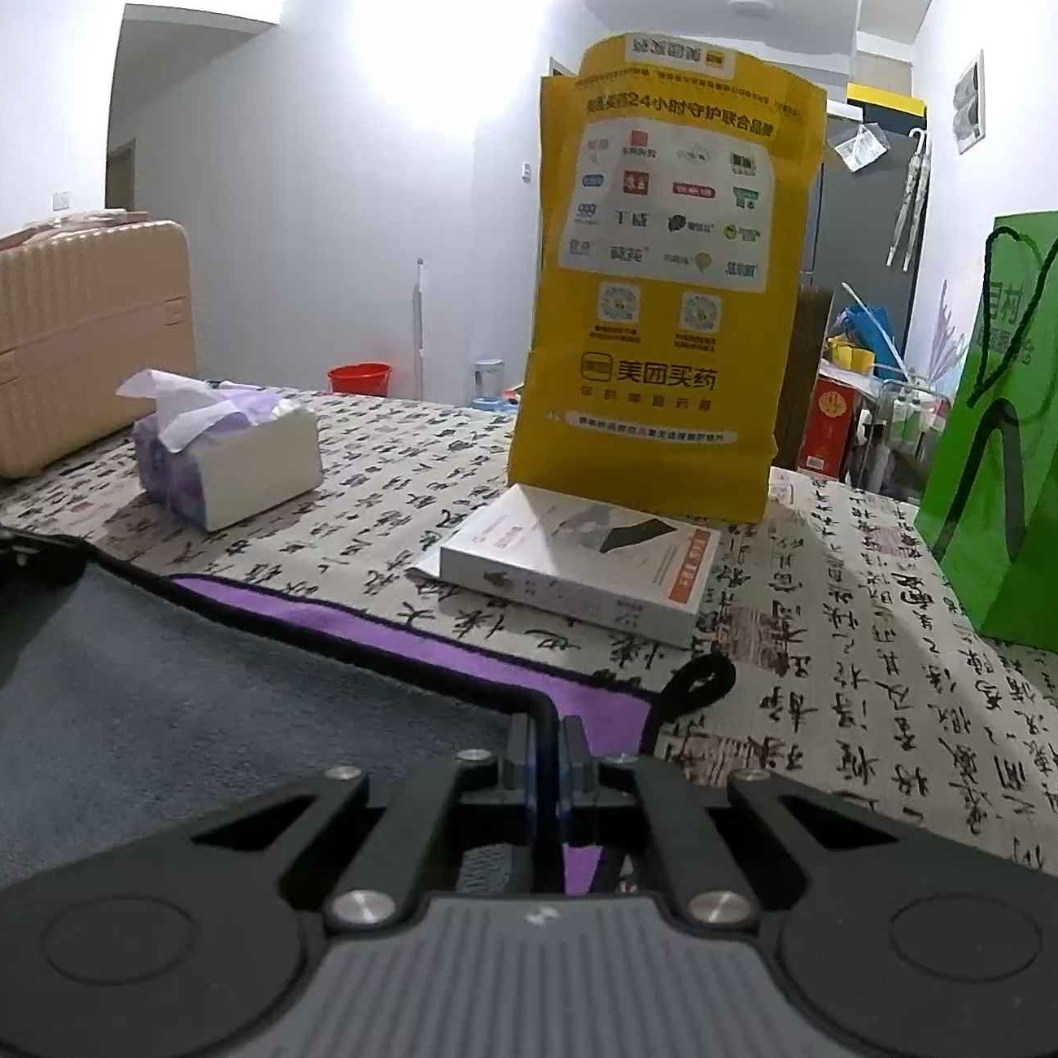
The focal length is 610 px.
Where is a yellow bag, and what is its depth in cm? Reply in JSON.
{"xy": [680, 152], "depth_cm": 25.2}
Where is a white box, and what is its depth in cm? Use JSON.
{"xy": [626, 570], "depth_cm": 29.0}
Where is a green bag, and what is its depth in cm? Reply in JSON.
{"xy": [1051, 446], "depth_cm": 23.7}
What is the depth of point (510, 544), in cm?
30.5
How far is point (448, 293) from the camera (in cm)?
254.5
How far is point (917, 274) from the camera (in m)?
2.058
